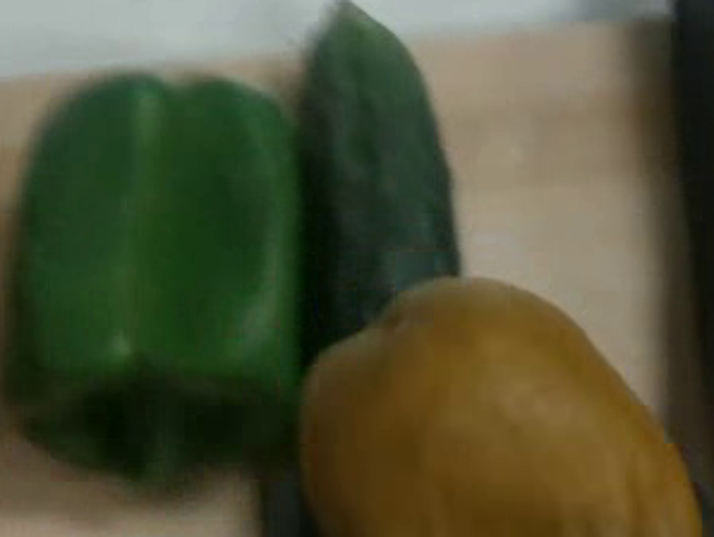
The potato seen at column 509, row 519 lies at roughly 0.15 m from the camera.
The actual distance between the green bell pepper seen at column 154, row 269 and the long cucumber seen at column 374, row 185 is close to 0.06 m.
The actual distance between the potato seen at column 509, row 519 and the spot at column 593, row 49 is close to 0.26 m.
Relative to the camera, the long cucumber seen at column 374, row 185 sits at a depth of 0.33 m.
